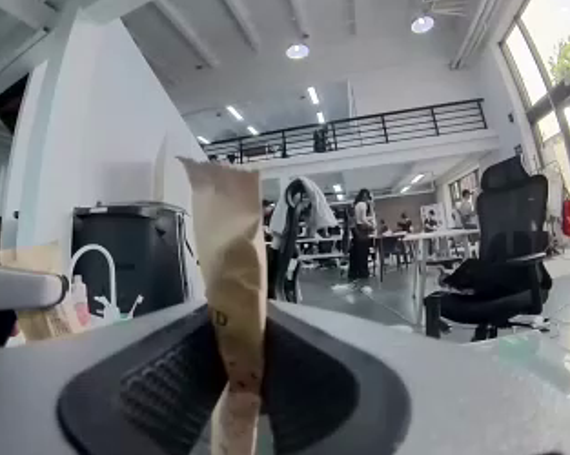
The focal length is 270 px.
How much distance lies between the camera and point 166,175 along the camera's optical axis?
238.8 centimetres

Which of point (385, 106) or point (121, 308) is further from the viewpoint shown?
point (385, 106)

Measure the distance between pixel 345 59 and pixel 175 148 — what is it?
18.379ft

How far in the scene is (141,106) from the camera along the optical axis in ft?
9.694

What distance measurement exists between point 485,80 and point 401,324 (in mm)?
5695

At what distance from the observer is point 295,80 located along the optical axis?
6395 millimetres

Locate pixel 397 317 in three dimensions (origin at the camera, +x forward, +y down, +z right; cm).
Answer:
(262.6, 88.1, 108.0)

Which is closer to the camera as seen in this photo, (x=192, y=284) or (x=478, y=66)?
(x=192, y=284)

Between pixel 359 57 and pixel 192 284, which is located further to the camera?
pixel 359 57

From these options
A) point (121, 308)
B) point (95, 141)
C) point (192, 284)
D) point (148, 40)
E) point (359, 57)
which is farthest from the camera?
point (359, 57)

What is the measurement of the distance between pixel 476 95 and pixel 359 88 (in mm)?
2800

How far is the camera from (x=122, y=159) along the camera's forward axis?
2.672 metres

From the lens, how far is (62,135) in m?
1.157

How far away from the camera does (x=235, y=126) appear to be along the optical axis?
7632mm

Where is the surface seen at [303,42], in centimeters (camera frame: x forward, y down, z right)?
(524.3, -407.5, 53.2)

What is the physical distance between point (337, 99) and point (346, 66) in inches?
40.50

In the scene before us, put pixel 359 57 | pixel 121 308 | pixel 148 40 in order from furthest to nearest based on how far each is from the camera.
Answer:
1. pixel 359 57
2. pixel 148 40
3. pixel 121 308

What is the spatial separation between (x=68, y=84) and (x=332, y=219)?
1746mm

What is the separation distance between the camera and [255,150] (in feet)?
23.654

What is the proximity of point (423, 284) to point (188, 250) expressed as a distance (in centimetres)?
189.1

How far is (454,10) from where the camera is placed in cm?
403.4

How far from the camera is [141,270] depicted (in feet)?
4.397

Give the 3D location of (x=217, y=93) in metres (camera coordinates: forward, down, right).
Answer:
(6.691, -3.639, -1.801)
